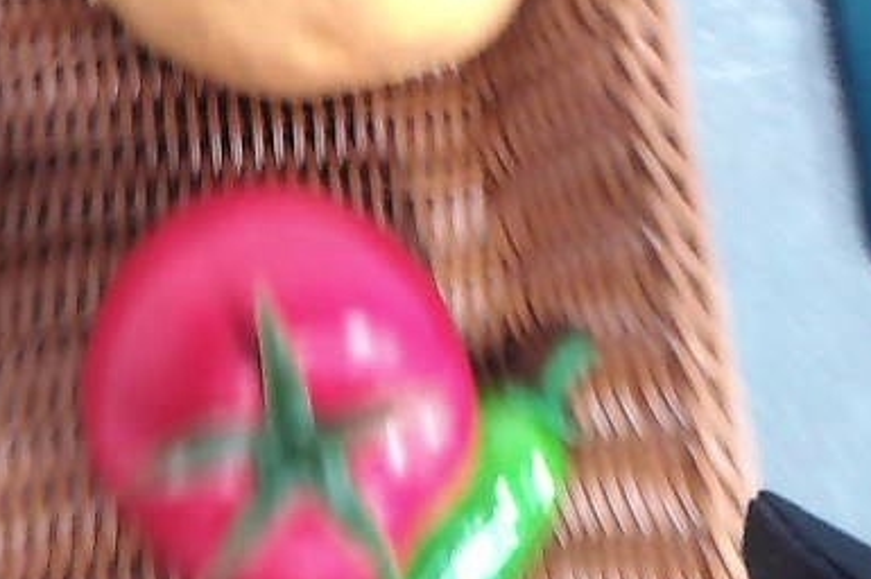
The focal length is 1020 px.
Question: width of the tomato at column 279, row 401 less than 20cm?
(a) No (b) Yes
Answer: b

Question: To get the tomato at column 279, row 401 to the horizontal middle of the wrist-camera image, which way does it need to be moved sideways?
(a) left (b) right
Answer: b

